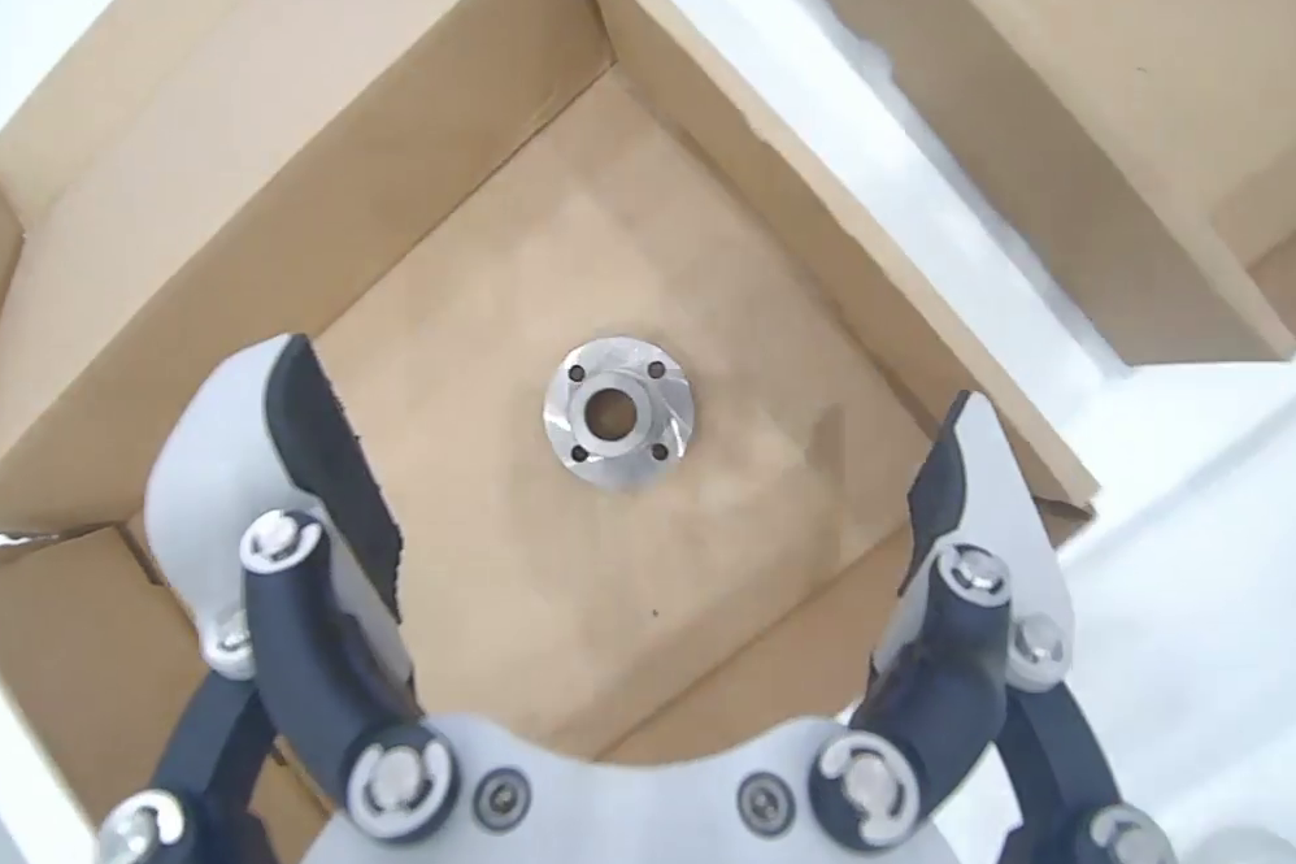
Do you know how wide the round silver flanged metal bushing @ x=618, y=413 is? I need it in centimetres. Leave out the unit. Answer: 5.5
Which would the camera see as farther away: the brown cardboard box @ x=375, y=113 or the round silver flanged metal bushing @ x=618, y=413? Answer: round silver flanged metal bushing
